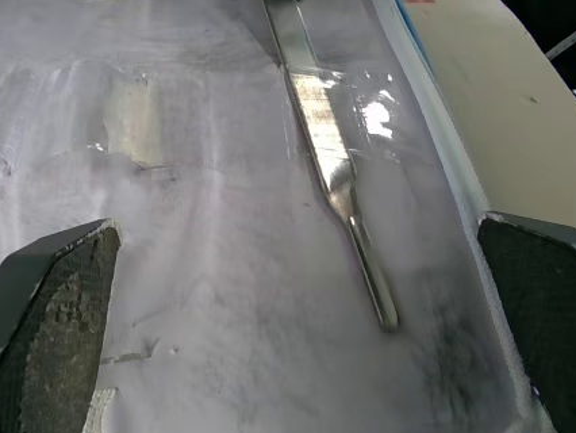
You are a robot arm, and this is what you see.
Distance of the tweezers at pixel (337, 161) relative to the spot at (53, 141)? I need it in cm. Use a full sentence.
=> The straight-line distance between the spot at (53, 141) and the tweezers at pixel (337, 161) is 6cm.
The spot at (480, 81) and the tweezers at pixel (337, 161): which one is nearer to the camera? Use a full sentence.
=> Of the two, the spot at (480, 81) and the tweezers at pixel (337, 161), the one nearest the camera is the tweezers at pixel (337, 161).
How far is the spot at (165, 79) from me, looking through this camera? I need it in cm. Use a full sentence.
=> Along the camera's viewing axis, the spot at (165, 79) is 14cm out.
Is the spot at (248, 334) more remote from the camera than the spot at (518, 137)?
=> No.
